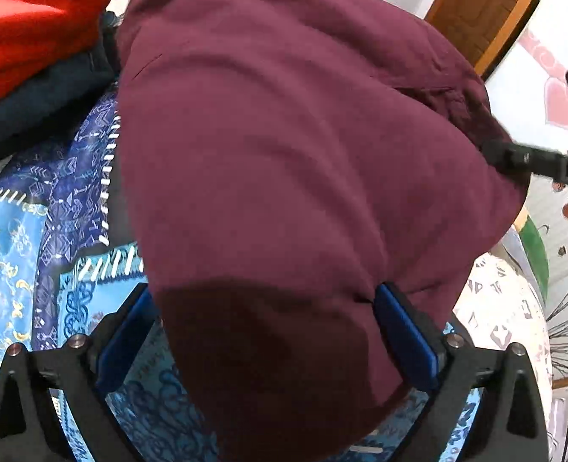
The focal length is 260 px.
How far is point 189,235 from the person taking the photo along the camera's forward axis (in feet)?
0.252

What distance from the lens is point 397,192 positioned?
10.9cm

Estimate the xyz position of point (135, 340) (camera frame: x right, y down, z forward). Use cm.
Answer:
(-5.4, 4.1, 7.9)

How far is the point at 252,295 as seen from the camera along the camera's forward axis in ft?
0.254

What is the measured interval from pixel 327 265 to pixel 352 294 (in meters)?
0.019

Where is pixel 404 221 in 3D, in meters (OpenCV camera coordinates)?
(0.056, -0.004, 0.112)

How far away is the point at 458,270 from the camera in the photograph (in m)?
0.122

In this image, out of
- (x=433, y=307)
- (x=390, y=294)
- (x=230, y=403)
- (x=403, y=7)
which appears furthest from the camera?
(x=403, y=7)

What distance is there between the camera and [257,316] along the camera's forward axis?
0.254 feet

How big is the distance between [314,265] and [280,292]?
0.045 feet

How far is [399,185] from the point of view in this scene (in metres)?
0.109

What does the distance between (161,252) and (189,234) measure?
1.2 cm

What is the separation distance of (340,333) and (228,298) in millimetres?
41

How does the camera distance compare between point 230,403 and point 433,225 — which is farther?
point 433,225

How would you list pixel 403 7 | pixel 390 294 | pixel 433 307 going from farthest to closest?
pixel 403 7 → pixel 433 307 → pixel 390 294

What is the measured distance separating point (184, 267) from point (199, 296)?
0.010 metres

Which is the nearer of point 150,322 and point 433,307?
point 150,322

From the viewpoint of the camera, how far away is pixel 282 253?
0.079 metres

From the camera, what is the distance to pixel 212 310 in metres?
0.076

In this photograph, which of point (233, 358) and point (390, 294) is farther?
point (390, 294)

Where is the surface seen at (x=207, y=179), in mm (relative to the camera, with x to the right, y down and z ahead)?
(-24, -16, 78)

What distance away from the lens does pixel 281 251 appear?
0.079 metres
